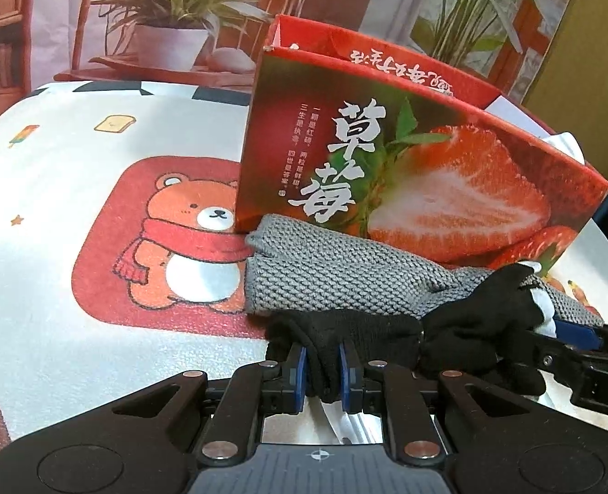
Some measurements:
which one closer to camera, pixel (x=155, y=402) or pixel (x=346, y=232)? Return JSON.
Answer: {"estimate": "pixel (x=155, y=402)"}
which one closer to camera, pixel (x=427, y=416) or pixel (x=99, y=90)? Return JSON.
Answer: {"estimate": "pixel (x=427, y=416)"}
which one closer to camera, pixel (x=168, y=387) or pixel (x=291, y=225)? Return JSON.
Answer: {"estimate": "pixel (x=168, y=387)"}
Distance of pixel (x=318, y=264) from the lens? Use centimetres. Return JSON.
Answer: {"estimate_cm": 19.0}
